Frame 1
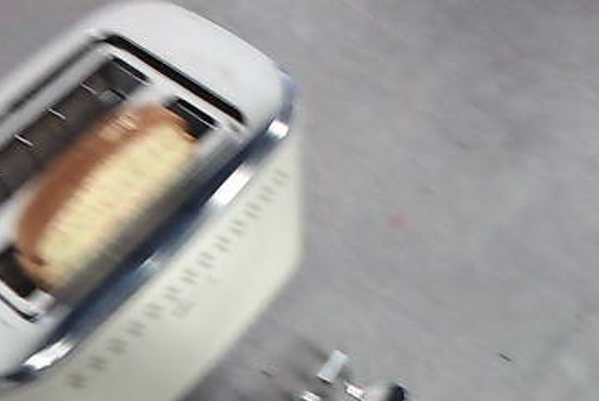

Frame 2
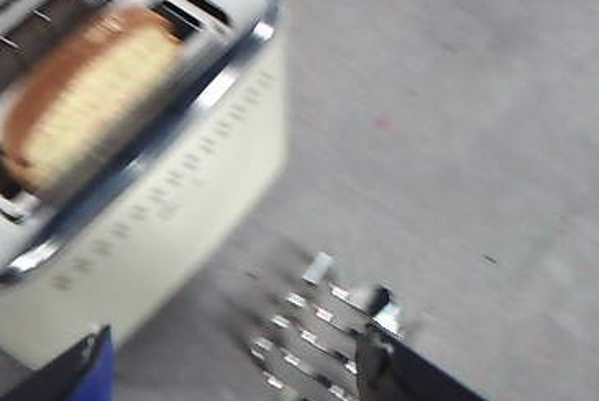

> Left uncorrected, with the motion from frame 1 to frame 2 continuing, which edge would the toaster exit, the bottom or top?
Top
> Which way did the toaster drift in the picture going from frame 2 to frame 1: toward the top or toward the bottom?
Toward the bottom
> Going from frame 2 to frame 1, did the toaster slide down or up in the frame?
Down
